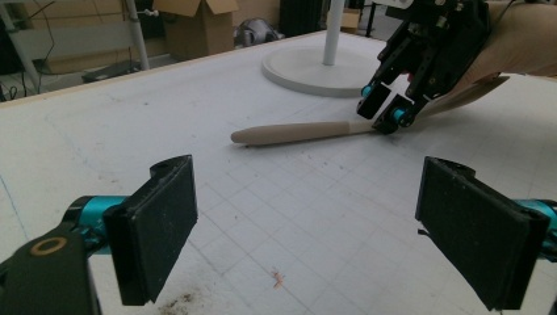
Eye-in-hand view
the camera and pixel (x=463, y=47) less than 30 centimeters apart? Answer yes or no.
Yes

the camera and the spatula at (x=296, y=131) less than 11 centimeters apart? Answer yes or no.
No

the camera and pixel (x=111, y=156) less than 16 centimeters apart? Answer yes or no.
No

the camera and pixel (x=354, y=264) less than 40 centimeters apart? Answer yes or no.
Yes

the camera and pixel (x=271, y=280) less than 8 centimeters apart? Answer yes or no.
No

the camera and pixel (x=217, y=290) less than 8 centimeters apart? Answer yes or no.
No

